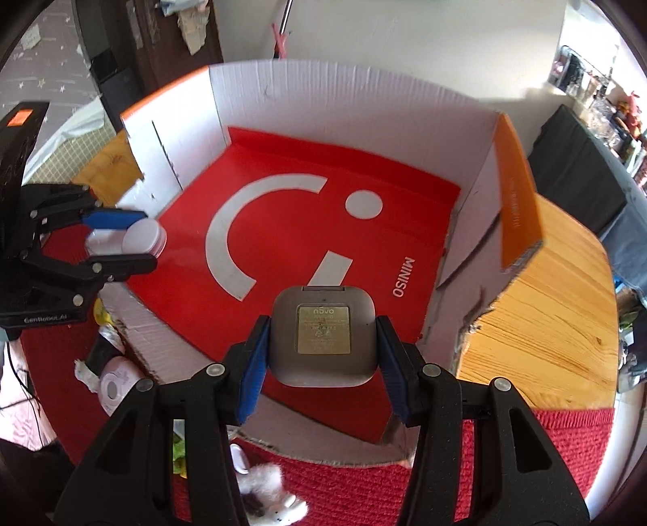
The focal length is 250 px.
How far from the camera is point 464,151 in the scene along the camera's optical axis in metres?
0.156

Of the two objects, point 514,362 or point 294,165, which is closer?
point 514,362

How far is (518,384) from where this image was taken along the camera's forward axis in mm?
126

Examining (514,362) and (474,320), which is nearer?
(474,320)

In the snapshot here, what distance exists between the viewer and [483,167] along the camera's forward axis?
0.150 m

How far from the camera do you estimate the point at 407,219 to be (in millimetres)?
199

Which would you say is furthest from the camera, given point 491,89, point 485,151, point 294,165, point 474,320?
point 491,89

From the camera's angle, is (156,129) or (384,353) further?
(156,129)

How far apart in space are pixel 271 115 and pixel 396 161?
133mm

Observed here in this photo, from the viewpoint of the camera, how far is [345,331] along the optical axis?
10.3cm

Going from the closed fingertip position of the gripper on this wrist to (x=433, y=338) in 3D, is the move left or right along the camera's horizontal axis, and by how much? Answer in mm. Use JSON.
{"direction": "right", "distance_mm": 67}

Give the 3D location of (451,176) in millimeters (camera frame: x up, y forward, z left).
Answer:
(68, 179, -108)

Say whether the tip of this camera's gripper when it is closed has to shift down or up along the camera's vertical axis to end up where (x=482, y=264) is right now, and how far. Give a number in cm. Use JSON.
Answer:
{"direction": "up", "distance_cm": 3.4}

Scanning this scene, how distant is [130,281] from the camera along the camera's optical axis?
17.2cm

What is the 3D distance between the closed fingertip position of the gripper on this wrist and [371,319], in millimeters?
32

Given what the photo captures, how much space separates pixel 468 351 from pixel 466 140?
155 mm

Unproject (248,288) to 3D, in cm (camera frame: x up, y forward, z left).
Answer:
(-2.1, 17.3, 5.2)

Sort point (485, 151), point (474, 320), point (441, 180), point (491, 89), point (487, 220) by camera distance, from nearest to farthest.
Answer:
point (474, 320) → point (487, 220) → point (485, 151) → point (441, 180) → point (491, 89)

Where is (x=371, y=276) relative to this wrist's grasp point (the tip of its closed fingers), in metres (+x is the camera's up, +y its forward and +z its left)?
(0.024, 0.046, -0.034)

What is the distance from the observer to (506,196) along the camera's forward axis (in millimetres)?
91

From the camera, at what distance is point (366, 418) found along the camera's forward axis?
124 millimetres

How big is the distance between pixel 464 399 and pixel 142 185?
27.3cm

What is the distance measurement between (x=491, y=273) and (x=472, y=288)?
0.071ft

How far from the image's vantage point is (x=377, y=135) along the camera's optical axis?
190 millimetres

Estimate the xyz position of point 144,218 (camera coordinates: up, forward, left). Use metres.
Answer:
(0.039, 0.192, 0.167)

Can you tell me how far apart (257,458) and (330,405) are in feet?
0.191

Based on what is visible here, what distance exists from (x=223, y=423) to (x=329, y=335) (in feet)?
0.192
